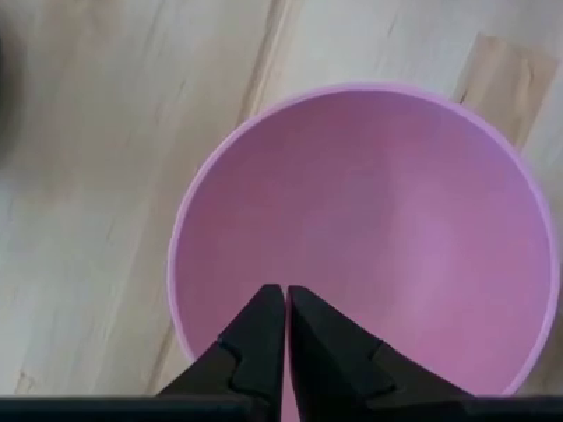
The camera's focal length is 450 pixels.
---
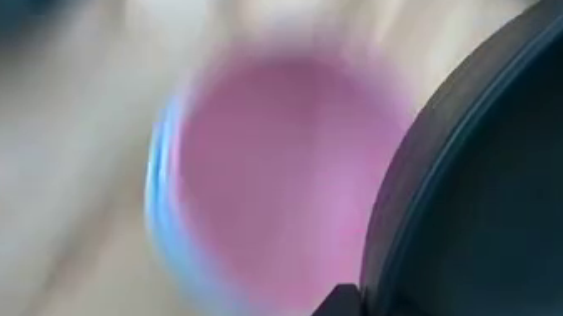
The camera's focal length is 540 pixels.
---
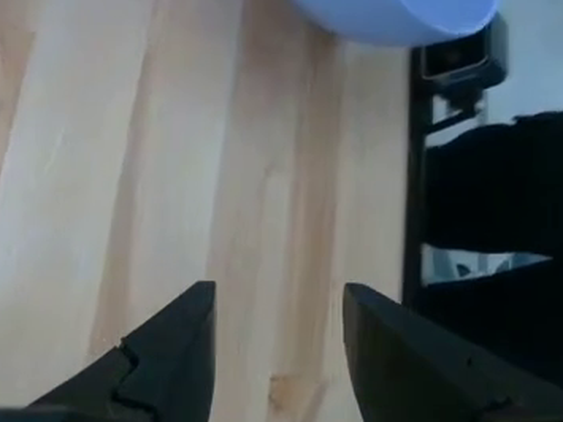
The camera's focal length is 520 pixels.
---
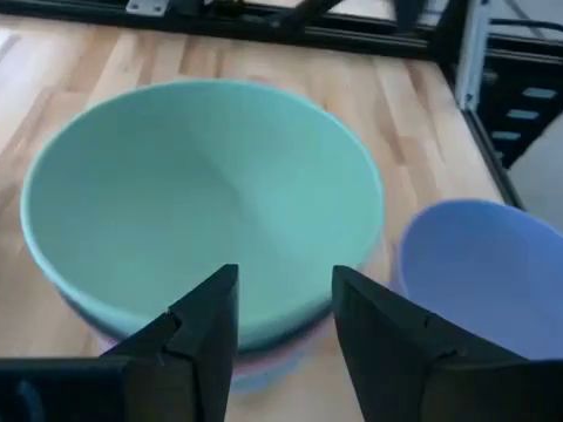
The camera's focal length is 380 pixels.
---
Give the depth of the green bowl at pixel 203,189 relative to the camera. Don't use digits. Twenty-two centimetres
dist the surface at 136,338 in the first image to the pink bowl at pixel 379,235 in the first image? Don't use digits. Fifteen centimetres
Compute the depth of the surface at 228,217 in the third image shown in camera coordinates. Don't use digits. Twenty-three centimetres
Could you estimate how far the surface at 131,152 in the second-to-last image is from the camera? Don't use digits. Twenty centimetres
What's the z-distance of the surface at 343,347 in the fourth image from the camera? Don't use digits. Ten centimetres
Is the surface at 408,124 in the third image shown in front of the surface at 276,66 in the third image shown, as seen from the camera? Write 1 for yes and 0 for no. 0
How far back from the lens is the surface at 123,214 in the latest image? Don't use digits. Nineteen centimetres
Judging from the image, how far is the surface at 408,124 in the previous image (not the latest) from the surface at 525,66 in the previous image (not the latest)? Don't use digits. Two hundred forty-three centimetres
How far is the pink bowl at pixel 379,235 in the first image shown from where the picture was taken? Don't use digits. Twenty-five centimetres
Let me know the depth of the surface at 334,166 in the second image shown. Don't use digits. Thirty-one centimetres
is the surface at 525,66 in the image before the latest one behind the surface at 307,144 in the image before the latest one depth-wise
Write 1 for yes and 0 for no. 1
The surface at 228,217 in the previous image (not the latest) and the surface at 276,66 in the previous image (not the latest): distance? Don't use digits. Nine centimetres
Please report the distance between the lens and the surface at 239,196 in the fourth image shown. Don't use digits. Twenty-two centimetres
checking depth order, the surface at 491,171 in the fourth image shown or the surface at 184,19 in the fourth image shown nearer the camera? The surface at 491,171 in the fourth image shown
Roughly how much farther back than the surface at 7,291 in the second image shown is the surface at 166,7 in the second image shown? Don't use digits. Eight centimetres
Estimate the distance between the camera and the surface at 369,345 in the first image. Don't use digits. Seven centimetres
